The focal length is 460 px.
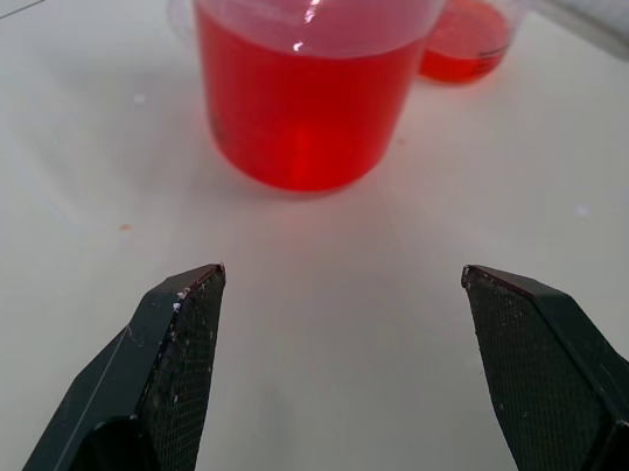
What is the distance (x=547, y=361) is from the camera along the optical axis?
0.230 feet

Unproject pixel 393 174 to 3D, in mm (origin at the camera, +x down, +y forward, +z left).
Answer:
(-27, 207, -35)

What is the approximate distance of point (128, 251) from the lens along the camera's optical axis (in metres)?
0.169

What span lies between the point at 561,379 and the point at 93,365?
0.221 feet

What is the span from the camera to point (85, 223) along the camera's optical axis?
6.83 inches

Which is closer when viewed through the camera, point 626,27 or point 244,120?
point 244,120

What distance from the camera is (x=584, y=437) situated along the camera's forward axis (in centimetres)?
6.2

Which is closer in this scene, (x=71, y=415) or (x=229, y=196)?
(x=71, y=415)

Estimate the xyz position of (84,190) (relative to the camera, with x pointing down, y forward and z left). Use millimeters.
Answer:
(-18, 181, 92)

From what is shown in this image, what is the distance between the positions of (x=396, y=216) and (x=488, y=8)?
0.130 m

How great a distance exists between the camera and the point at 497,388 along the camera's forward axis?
0.086 metres

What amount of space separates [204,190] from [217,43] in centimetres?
6.4

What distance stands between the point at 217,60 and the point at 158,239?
0.229 feet

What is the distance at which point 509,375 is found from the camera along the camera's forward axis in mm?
82

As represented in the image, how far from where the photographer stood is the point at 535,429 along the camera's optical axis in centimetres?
7.3

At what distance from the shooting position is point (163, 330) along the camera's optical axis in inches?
2.67

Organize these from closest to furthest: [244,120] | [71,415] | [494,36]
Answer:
[71,415]
[244,120]
[494,36]

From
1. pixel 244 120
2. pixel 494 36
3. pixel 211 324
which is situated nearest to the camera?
pixel 211 324

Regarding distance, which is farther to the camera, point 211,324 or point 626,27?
point 626,27

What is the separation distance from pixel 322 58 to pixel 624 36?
24.5 cm

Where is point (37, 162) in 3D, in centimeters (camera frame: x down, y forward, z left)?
(-3.0, 18.5, 11.4)

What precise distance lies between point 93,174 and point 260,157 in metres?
0.071

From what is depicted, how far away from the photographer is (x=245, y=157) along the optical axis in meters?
0.177
